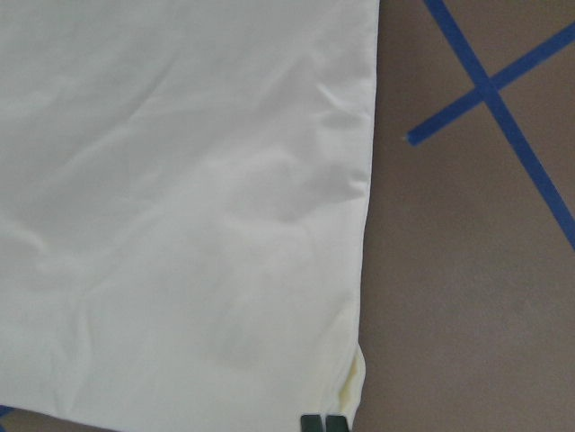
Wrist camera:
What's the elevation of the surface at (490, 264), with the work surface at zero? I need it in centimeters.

Its height is 0.0 cm.

